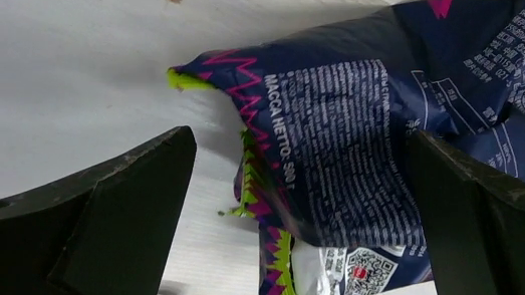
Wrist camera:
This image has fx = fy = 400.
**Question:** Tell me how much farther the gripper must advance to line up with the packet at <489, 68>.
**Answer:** Measured along the approach axis, the fingertips are short of the packet at <489, 68> by 3.3cm.

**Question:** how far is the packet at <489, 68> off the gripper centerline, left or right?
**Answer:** To be in line with the packet at <489, 68>, the fingertips should slide 8.0cm to the right.

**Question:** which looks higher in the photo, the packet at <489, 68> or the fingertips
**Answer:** The packet at <489, 68> is higher in the photo.

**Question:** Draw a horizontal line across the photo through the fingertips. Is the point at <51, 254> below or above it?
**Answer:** The point at <51, 254> appears below the fingertips in the photo.

